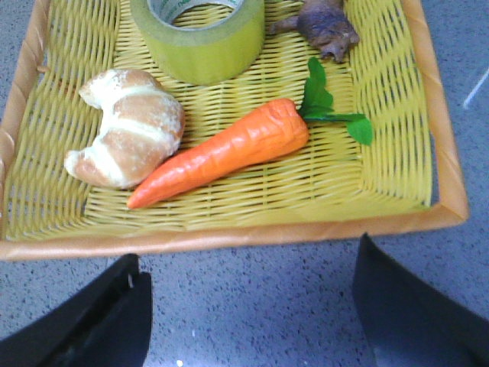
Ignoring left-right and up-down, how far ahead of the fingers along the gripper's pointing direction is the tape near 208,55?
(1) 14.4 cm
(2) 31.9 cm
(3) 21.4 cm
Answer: 3
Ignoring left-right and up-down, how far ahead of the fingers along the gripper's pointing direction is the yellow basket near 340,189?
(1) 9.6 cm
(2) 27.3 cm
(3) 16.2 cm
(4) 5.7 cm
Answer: 3
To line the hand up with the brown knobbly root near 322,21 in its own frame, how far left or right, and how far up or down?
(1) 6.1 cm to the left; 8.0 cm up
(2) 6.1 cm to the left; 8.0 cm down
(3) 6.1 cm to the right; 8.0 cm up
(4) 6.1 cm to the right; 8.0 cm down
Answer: 3
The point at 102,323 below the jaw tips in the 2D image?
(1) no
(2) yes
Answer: 2
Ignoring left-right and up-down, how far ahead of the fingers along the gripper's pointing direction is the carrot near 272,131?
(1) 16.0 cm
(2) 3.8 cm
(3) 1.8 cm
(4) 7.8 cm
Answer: 1
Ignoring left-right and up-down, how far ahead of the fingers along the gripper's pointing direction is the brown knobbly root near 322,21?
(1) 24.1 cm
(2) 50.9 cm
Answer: 1
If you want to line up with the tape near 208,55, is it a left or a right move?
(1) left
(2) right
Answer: 1
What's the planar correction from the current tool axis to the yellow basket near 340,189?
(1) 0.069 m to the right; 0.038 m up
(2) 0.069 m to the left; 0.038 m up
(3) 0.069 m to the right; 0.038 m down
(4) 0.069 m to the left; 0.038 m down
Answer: 3
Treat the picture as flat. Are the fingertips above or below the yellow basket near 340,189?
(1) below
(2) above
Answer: 1
